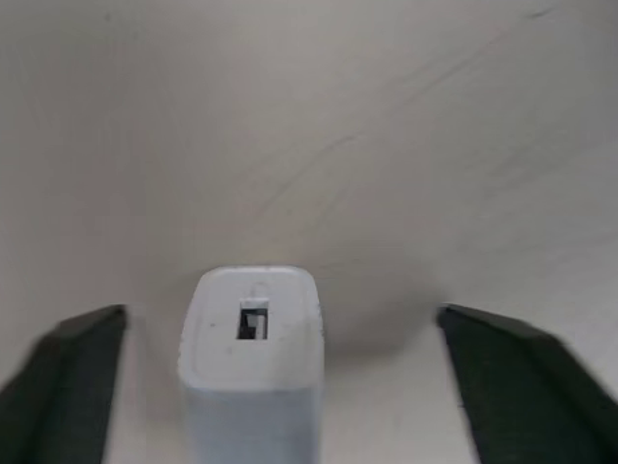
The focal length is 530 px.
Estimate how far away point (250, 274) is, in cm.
9.8
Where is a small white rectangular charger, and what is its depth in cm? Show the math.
Pixel: (248, 428)
Edges: (185, 423), (319, 423)
Size in the image = 319 - 185 = 134 px
Real size ≈ 2.1 cm
Depth = focal length · real size / size in the image = 530 · 2.1 / 134 = 8.3 cm
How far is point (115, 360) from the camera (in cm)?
9.7
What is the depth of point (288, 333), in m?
0.086
